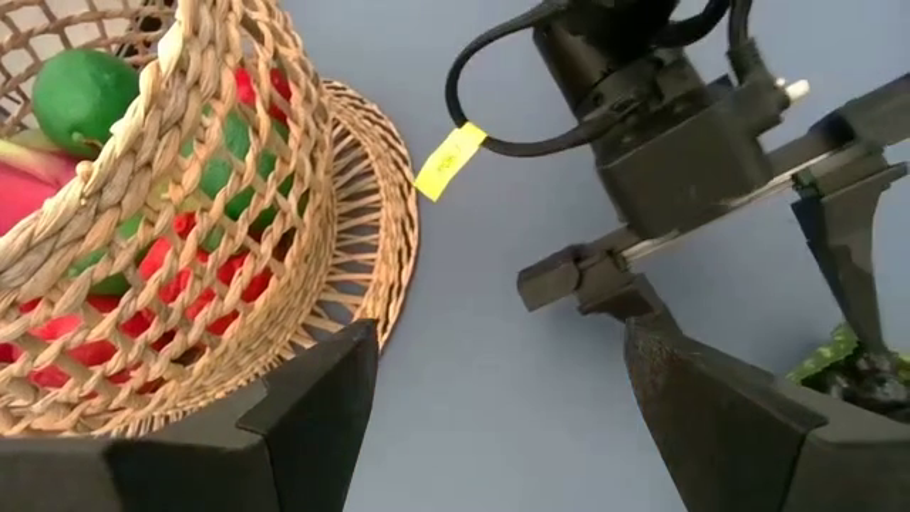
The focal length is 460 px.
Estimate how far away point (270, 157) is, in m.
0.23
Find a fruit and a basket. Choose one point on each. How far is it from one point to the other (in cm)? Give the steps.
Fruit: pixel (87, 83), depth ≈ 28.1 cm
Basket: pixel (209, 339), depth ≈ 23.1 cm
Gap in the image plane ≈ 18.1 cm
Depth gap = 28.1 − 23.1 = 5.0 cm
Total distance = √(gap in the image plane² + depth gap²) = √(18.1² + 5.0²) = 18.8 cm
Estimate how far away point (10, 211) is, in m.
0.28
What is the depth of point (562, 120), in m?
0.34
